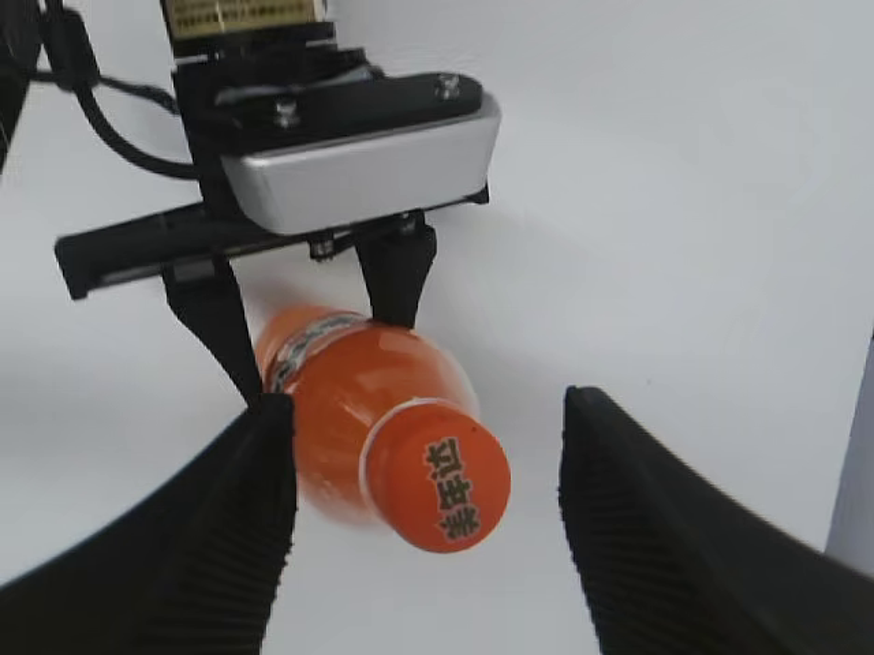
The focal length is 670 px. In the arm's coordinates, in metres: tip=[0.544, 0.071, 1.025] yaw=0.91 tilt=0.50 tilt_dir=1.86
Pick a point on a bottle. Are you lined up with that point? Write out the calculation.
Bottle: at (392, 449)
Going straight down, the gripper lands at: (381, 405)
Offset right in the image ≈ 0.000 m
Offset up in the image ≈ -0.008 m
Image right, in the arm's axes = (cos(yaw), sin(yaw)) = (cos(0.91), sin(0.91)) = (0.614, 0.790)
Image up, in the arm's axes = (-sin(yaw), cos(yaw)) = (-0.790, 0.614)
Move = offset right × image right + offset up × image up = 0.000 × (0.614, 0.790) + (-0.008) × (-0.790, 0.614) = (0.006, -0.005) m
Target = tip + move = (0.544, 0.071) + (0.006, -0.005) = (0.550, 0.066) m
Distance to move = √(0.006² + (-0.005)²) = 0.008 m
Lined up (within 0.02 m)? 0.008 < 0.02, so yes
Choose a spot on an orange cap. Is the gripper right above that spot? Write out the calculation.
Orange cap: at (434, 471)
Going straight down, the gripper lands at: (381, 405)
Offset right in the image ≈ 0.008 m
Offset up in the image ≈ -0.012 m
Image right, in the arm's axes = (cos(yaw), sin(yaw)) = (cos(0.91), sin(0.91)) = (0.614, 0.790)
Image up, in the arm's axes = (-sin(yaw), cos(yaw)) = (-0.790, 0.614)
Move = offset right × image right + offset up × image up = 0.008 × (0.614, 0.790) + (-0.012) × (-0.790, 0.614) = (0.014, -0.001) m
Target = tip + move = (0.544, 0.071) + (0.014, -0.001) = (0.558, 0.070) m
Distance to move = √(0.014² + (-0.001)²) = 0.014 m
Lined up (within 0.02 m)? 0.014 < 0.02, so yes
